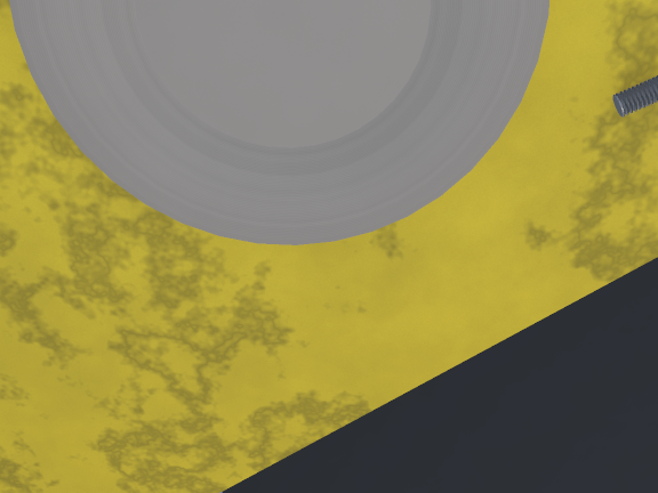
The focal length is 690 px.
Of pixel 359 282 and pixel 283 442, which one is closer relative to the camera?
pixel 359 282

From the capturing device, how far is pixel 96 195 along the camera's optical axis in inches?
14.29

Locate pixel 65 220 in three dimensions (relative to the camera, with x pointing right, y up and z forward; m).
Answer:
(-0.140, 0.014, 0.371)

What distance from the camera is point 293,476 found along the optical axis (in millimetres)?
901

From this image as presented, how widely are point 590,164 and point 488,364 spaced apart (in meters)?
0.49

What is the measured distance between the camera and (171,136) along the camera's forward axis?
335 mm

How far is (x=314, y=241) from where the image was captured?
0.36 meters

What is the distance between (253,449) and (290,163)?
0.22m

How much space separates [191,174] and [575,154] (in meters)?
0.19

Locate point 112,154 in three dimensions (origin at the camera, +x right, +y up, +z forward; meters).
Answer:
(-0.103, 0.044, 0.332)

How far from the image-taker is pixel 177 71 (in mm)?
323

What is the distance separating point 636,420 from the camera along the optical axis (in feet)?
2.11

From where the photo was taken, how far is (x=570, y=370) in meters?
0.73

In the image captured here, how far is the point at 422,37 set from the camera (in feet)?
1.03

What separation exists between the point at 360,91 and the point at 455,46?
1.89 inches

